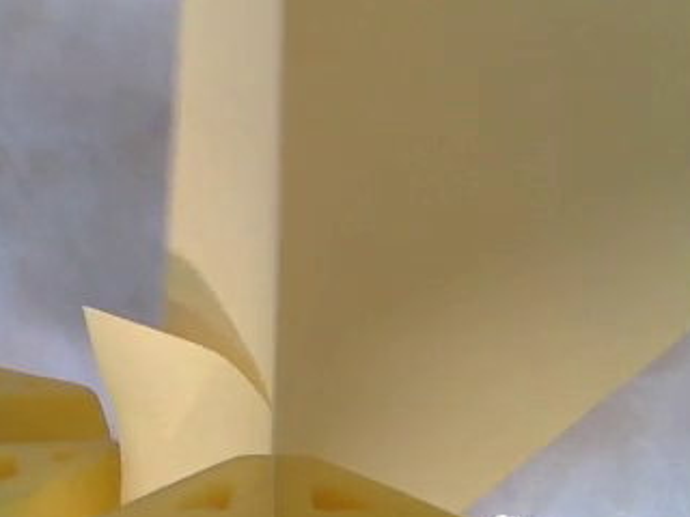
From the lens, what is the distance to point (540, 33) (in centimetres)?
15.8

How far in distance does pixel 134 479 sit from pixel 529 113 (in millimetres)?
101

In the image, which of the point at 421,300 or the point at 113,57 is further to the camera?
the point at 113,57

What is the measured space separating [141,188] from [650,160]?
13.5cm

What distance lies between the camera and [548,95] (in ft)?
0.520

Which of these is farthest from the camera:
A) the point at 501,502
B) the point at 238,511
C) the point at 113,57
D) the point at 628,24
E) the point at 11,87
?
the point at 11,87

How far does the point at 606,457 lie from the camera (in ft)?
0.536

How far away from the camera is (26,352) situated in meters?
0.270

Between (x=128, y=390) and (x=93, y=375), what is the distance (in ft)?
0.326

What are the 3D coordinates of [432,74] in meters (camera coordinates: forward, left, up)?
(0.166, -0.017, 0.036)

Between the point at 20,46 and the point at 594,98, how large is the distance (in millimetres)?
186

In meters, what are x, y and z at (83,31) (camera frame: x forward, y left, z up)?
(0.242, 0.078, 0.067)

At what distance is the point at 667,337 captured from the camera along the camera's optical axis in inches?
6.20

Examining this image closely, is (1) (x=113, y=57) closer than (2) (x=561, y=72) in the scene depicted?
No

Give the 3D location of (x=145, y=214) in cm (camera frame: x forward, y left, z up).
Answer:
(23.1, 5.5, 1.2)

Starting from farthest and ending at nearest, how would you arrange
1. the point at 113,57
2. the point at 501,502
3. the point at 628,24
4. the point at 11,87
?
1. the point at 11,87
2. the point at 113,57
3. the point at 501,502
4. the point at 628,24

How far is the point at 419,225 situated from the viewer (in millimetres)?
169

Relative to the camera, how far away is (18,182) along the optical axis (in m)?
0.267

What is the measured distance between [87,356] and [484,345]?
0.134 meters

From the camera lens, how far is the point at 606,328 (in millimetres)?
161

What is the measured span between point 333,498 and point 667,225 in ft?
0.312

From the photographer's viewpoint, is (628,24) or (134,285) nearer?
(628,24)

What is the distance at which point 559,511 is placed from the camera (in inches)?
6.69
